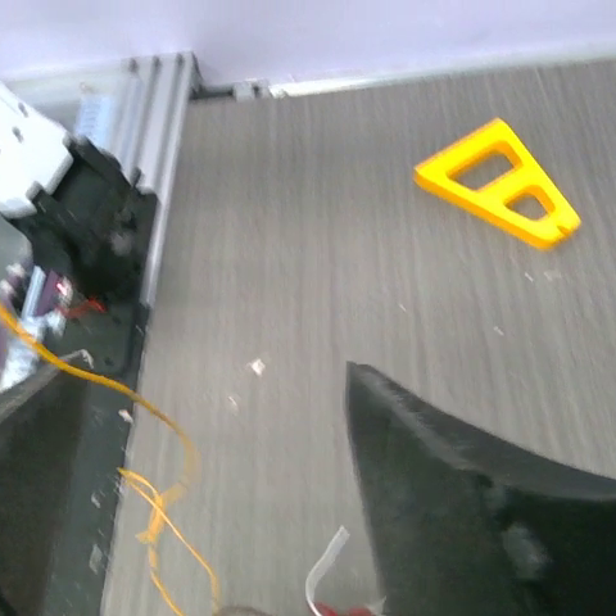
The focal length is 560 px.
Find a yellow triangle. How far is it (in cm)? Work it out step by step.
Position in the image: (522, 182)
Endpoints: (454, 143), (535, 247)
Size in pixels = √((535 − 454)² + (247 − 143)²) = 132 px
Actual size ≈ 11.9 cm
Depth = focal length × actual size ÷ size in pixels = 560 × 11.9 ÷ 132 = 50.5 cm
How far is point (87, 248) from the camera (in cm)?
41.5
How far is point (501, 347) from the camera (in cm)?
42.0
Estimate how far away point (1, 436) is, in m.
0.095
